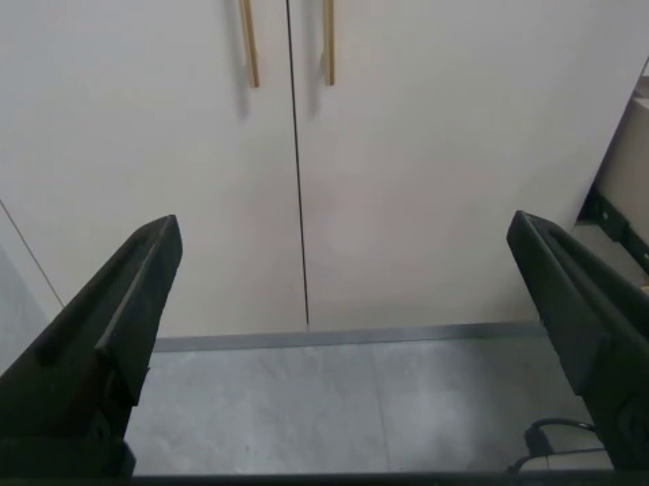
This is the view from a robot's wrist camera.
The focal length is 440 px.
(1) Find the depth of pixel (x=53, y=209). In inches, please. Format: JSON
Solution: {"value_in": 22.8}
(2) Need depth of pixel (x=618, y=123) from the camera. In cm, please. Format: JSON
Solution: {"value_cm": 55.5}
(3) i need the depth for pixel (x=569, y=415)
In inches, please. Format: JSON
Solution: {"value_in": 29.9}
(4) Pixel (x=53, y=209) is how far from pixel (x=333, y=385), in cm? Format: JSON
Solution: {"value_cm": 54.2}
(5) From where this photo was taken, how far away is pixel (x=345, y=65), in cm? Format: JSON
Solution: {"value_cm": 49.1}
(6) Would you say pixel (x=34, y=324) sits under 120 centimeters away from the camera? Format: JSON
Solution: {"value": true}
